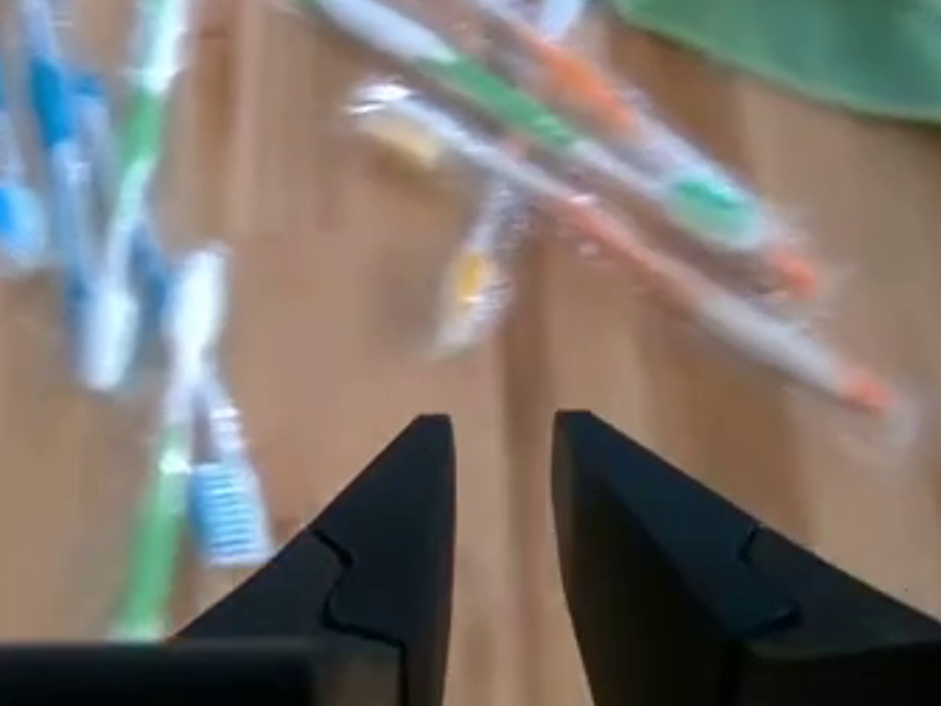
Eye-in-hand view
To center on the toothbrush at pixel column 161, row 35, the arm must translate left.
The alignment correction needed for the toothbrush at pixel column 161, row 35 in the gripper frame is 10.7 cm left and 2.7 cm up.
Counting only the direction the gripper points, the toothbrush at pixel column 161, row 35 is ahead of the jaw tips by 23.9 cm.
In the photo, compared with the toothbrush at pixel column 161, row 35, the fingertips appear lower.
